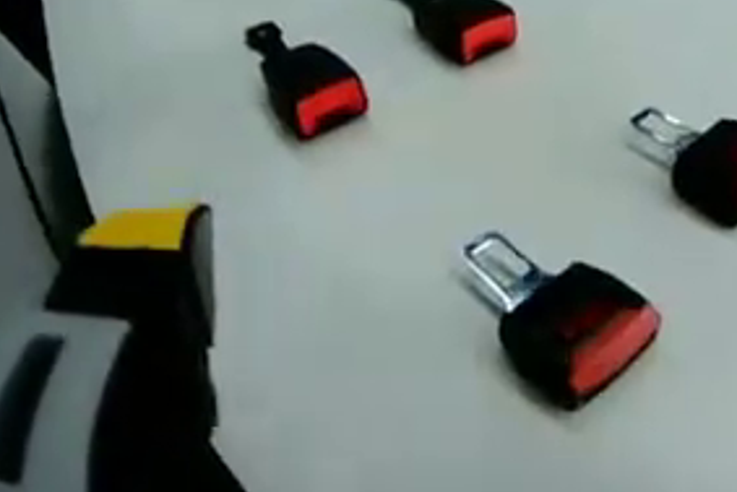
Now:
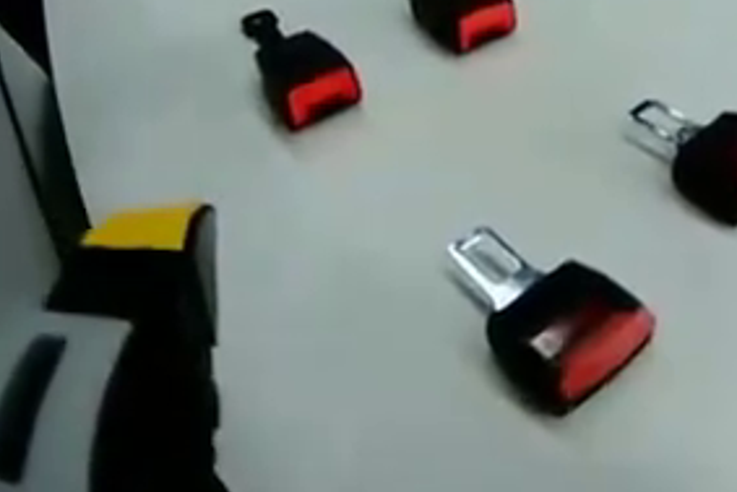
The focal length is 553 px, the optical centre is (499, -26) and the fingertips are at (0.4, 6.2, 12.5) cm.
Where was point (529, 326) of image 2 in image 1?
[539, 326]
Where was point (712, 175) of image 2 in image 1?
[710, 180]
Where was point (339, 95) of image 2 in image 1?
[347, 106]
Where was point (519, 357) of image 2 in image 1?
[529, 356]
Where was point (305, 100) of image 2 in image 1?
[314, 111]
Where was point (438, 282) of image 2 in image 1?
[449, 286]
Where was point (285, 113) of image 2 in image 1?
[293, 123]
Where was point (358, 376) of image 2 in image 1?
[372, 378]
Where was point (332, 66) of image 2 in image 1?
[338, 77]
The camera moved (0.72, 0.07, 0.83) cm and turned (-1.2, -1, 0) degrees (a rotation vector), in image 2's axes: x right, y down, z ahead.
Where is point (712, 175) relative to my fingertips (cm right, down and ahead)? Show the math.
Match in image 1: (710, 180)
Lens distortion: too large to triangulate
Depth ≈ 22.8 cm
Right of the camera ≈ 9.7 cm
Down from the camera ≈ 9.2 cm
Offset = (right, down, depth) − fingertips = (9.7, 9.2, 22.8) − (0.4, 6.2, 12.5) = (9.3, 3.0, 10.3) cm
Would closing now pinch that exact spot? no
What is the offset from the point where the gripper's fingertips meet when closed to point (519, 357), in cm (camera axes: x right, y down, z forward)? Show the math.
Match in image 1: (529, 356)
Lens distortion: too large to triangulate
Depth ≈ 15.8 cm
Right of the camera ≈ 0.7 cm
Down from the camera ≈ 13.3 cm
Offset = (right, down, depth) − fingertips = (0.7, 13.3, 15.8) − (0.4, 6.2, 12.5) = (0.3, 7.1, 3.3) cm
Would closing now pinch that exact spot? no
